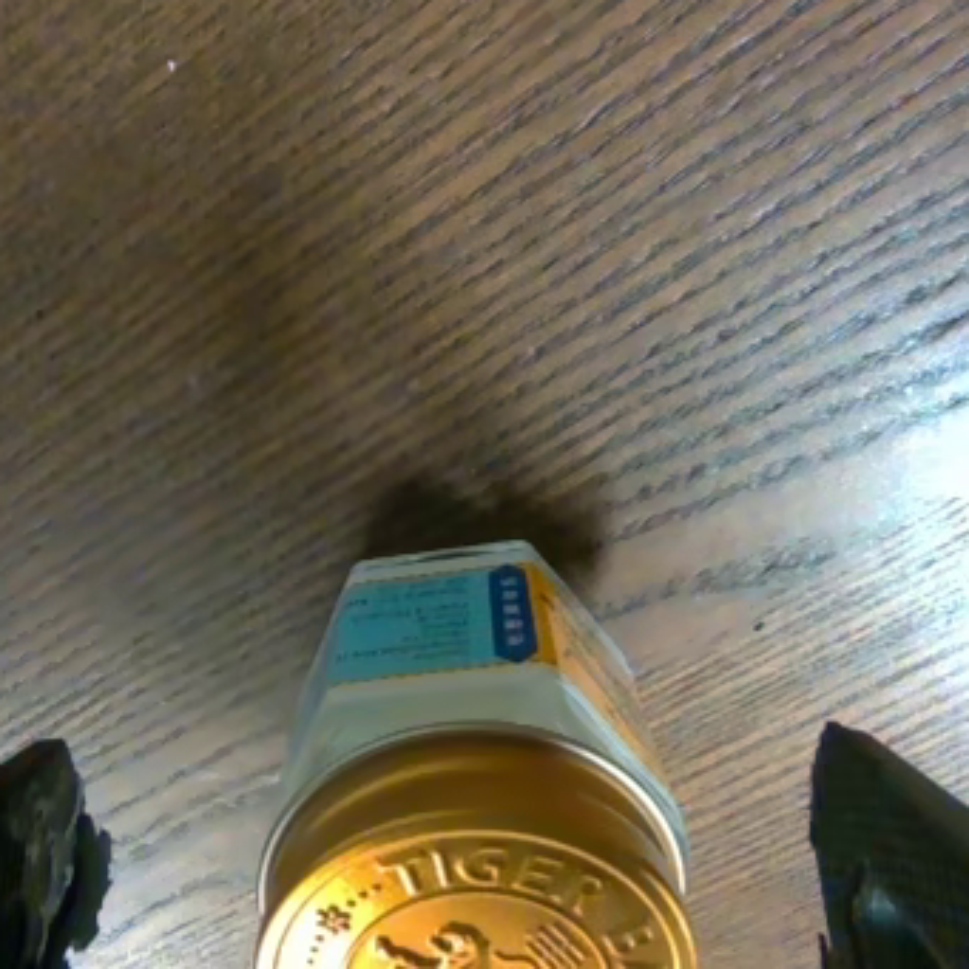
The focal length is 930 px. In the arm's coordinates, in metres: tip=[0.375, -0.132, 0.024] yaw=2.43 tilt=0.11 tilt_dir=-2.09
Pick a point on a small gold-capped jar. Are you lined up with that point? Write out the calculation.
Small gold-capped jar: at (478, 845)
Spot straight below the gripper: (407, 792)
Offset right in the image ≈ 0.006 m
Offset up in the image ≈ 0.012 m (measured in the arm's xy plane; from this camera angle, the point appears below the landing spot)
Image right, in the arm's axes = (cos(yaw), sin(yaw)) = (cos(2.43), sin(2.43)) = (-0.757, 0.653)
Image up, in the arm's axes = (-sin(yaw), cos(yaw)) = (-0.653, -0.757)
Move = offset right × image right + offset up × image up = 0.006 × (-0.757, 0.653) + 0.012 × (-0.653, -0.757) = (-0.012, -0.005) m
New position = tip + move = (0.375, -0.132) + (-0.012, -0.005) = (0.363, -0.137) m
Length of the move = √((-0.012)² + (-0.005)²) = 0.013 m
Lined up (within 0.02 m)? 0.013 < 0.02, so yes
